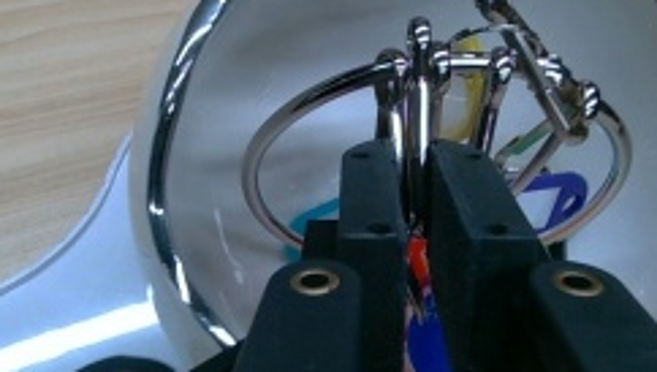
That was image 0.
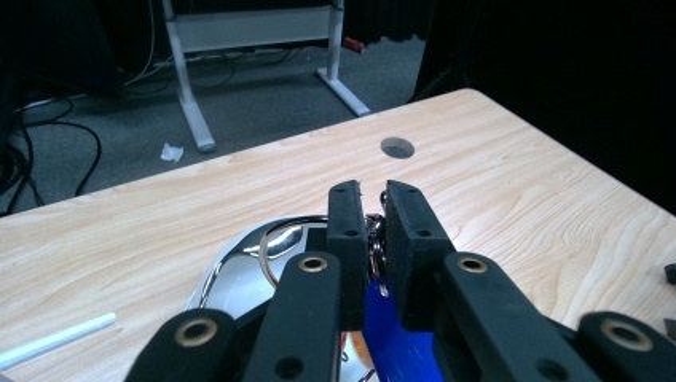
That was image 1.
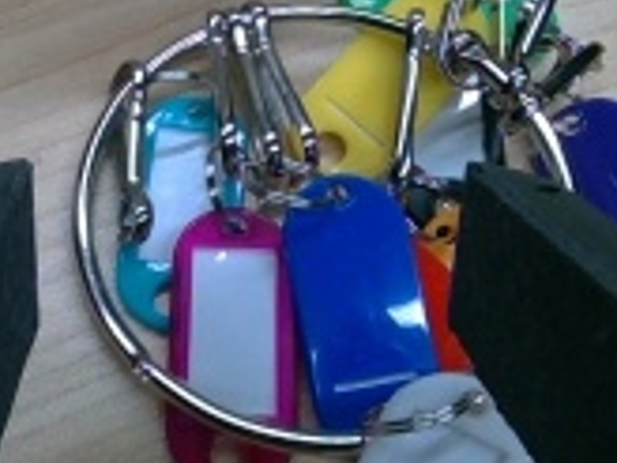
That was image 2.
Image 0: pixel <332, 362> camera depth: 0.058 m
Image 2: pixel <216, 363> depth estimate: 0.196 m
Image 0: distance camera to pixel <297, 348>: 0.060 m
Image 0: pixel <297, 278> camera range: 0.072 m
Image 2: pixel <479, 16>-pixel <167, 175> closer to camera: Pixel <167, 175>
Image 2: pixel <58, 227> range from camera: 0.212 m
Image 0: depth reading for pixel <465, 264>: 0.078 m
